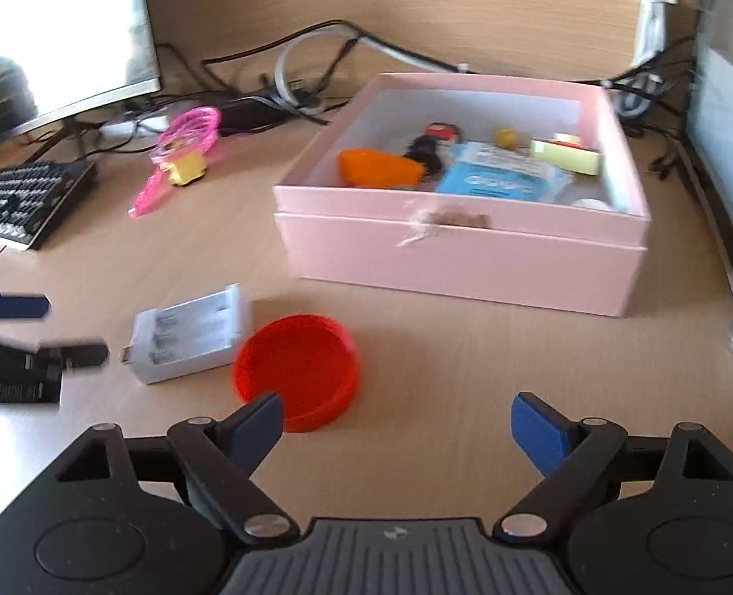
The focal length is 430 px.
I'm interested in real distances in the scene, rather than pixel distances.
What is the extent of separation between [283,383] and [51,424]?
17.0cm

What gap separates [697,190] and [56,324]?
50.8cm

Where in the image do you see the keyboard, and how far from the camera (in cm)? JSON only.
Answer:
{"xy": [24, 204], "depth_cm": 40.7}

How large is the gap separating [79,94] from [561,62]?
589mm

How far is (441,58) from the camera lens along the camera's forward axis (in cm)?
41.1

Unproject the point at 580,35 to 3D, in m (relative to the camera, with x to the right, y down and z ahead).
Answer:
(0.205, -0.257, 0.332)

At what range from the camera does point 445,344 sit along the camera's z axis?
0.22 meters

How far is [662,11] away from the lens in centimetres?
25.4

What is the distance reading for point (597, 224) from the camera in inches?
6.99

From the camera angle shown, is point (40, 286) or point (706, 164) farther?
point (40, 286)

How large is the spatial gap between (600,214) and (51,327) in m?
0.39

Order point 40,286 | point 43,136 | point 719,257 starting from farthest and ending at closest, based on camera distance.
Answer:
point 43,136 → point 40,286 → point 719,257

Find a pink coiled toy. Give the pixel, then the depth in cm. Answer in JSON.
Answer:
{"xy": [186, 142], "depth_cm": 37.5}

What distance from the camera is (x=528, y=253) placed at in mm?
203

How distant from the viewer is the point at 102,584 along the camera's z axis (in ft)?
0.13

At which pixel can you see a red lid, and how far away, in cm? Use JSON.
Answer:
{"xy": [296, 361], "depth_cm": 22.5}

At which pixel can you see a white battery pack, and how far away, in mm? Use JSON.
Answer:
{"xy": [189, 337], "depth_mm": 243}

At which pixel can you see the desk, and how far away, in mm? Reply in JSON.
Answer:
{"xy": [448, 366], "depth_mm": 212}

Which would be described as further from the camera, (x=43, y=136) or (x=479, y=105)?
(x=43, y=136)

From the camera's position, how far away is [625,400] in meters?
0.18

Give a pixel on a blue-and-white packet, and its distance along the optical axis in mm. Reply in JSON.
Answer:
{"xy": [497, 177], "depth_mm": 247}

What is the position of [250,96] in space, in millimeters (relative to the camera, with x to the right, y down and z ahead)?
(-138, -234, 458)

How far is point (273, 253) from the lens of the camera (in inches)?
11.75
